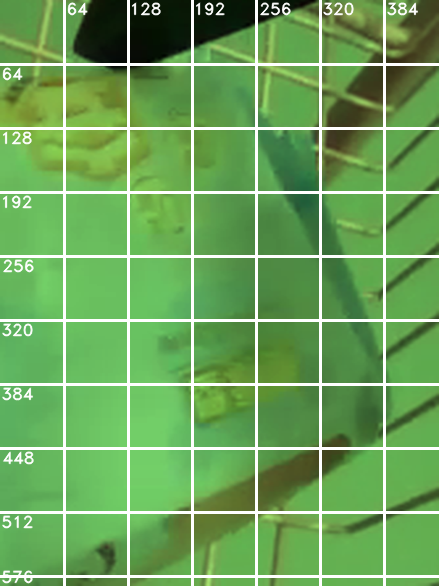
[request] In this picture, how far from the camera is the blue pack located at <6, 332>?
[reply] About 10.6 cm.
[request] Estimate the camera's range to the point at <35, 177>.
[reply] About 11.5 cm.
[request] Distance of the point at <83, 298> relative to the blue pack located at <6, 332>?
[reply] About 1.1 cm.
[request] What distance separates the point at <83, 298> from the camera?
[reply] About 11.2 cm.
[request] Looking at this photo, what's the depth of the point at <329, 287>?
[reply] About 12.9 cm.
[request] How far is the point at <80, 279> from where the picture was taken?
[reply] About 11.3 cm.
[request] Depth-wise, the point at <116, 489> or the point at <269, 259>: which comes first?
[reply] The point at <116, 489>.
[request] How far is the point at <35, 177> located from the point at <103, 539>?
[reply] About 4.8 cm.
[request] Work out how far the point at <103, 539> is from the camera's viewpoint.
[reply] About 10.1 cm.
